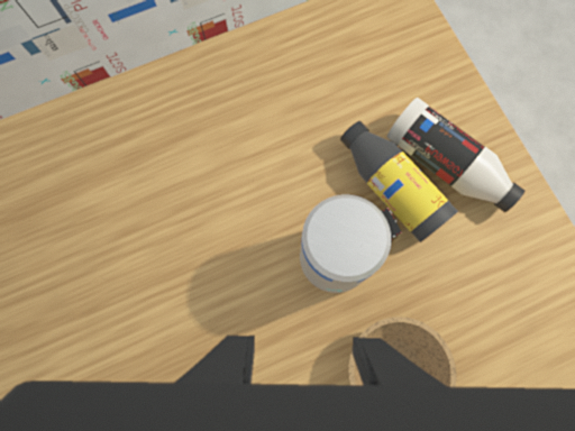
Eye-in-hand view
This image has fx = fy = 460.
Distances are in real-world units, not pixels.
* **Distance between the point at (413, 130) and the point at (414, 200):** 0.074 meters
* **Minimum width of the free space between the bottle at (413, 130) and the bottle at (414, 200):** 0.005 meters
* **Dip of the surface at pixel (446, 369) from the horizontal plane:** 71 deg
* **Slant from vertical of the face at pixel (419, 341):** 31 deg
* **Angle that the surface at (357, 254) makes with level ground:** 0 deg
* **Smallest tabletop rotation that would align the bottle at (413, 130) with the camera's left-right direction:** 41 deg
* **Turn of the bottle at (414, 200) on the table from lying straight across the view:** 51 deg
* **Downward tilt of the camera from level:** 76 deg
